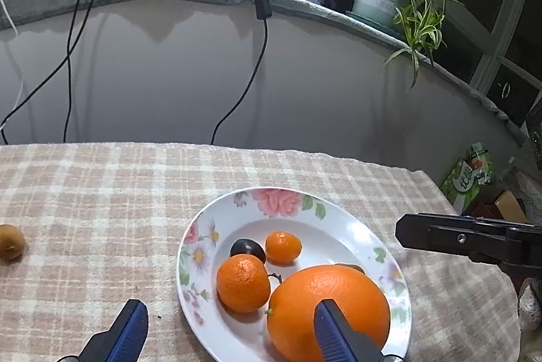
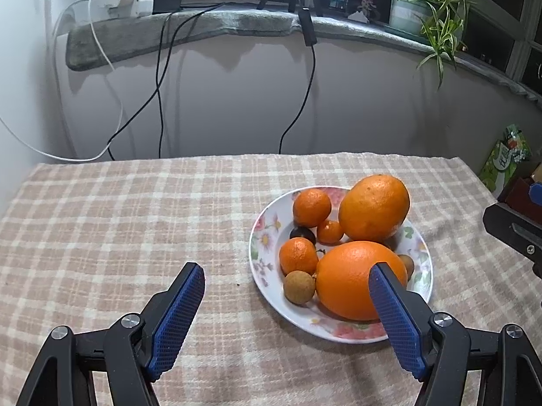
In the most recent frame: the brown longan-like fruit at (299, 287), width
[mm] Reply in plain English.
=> Measured across, the brown longan-like fruit at (299, 287) comes to 25 millimeters.
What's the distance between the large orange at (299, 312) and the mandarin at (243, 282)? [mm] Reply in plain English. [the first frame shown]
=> As the crow flies, the large orange at (299, 312) to the mandarin at (243, 282) is 40 millimeters.
